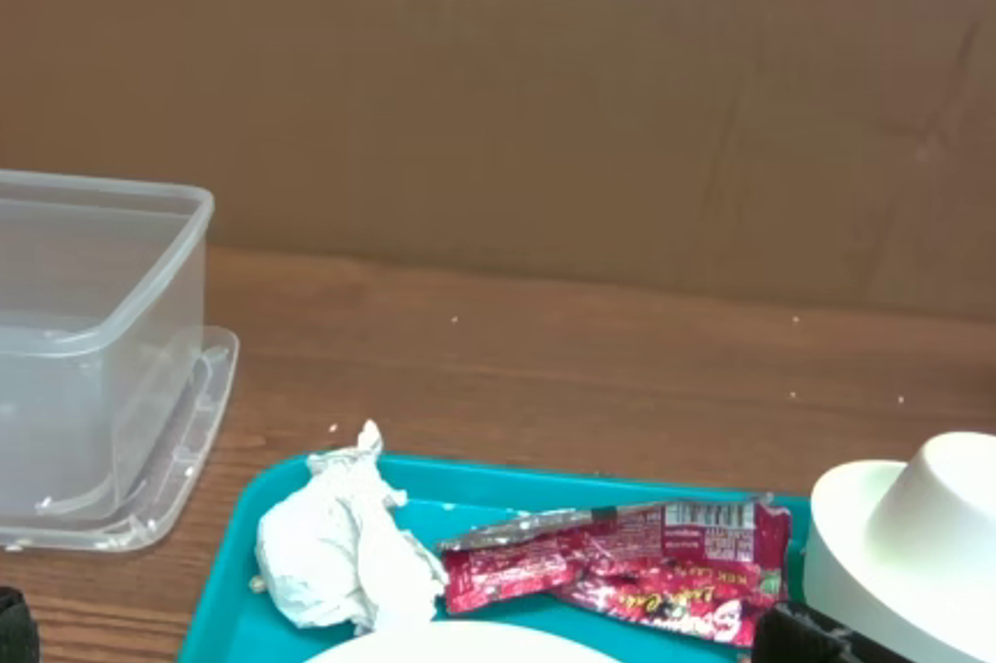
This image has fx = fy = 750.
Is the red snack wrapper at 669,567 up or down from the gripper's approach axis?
down

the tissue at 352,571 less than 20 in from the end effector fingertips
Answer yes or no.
Yes

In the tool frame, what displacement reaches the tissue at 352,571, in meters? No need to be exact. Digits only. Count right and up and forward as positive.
-0.02, -0.12, 0.15

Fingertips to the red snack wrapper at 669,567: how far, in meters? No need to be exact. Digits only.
0.24

